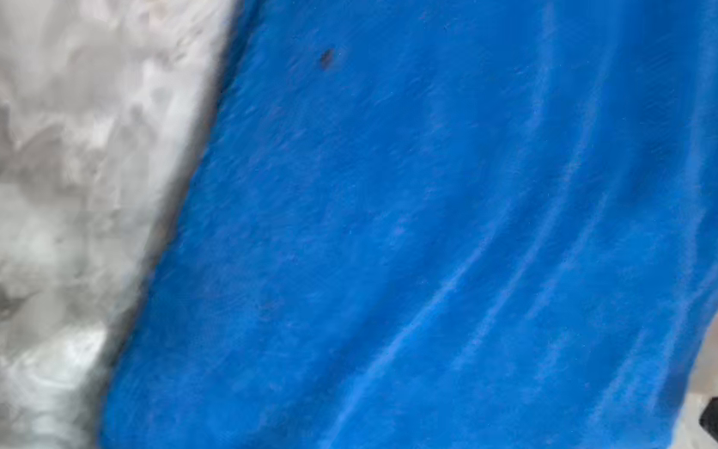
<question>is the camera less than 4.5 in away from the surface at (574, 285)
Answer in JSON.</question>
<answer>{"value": false}</answer>
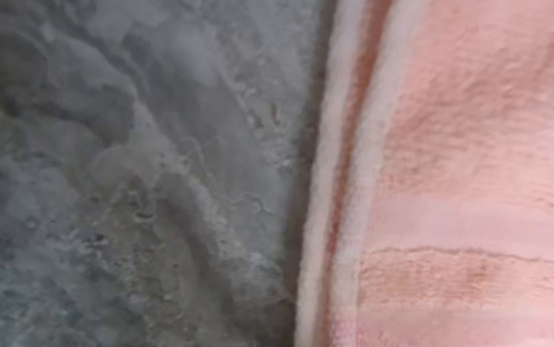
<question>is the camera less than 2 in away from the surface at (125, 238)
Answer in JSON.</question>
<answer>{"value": false}</answer>
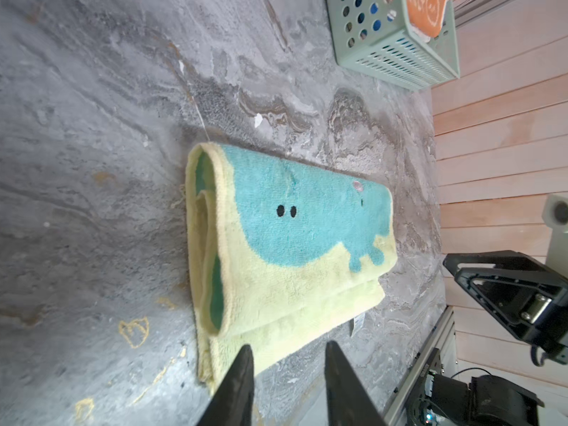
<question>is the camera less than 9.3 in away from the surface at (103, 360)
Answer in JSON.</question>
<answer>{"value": true}</answer>
